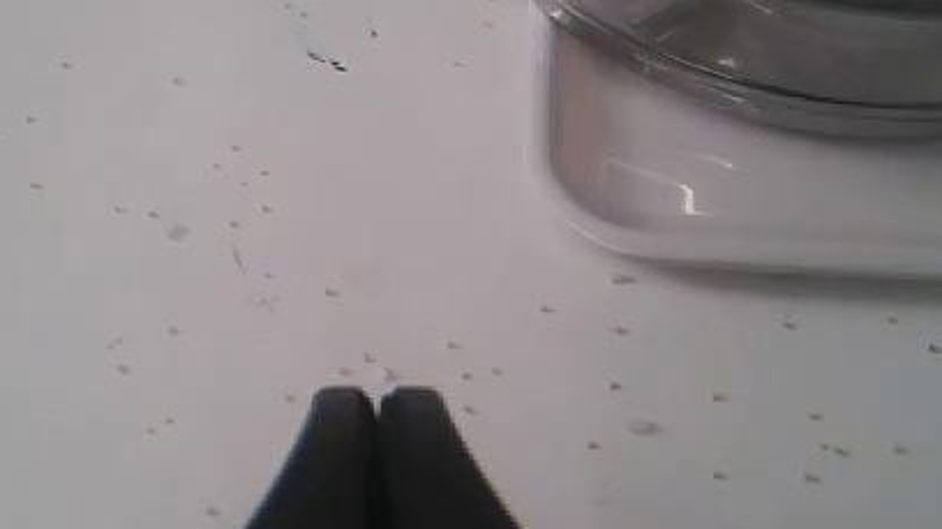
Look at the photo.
1. What's the lateral misalignment of the white tray at <663, 179> relative to the jaws?
For the white tray at <663, 179>: 2.9 inches right.
2. if the hand moves 4 inches straight ahead, does it still fall short of the white tray at <663, 179>
Yes or no?
yes
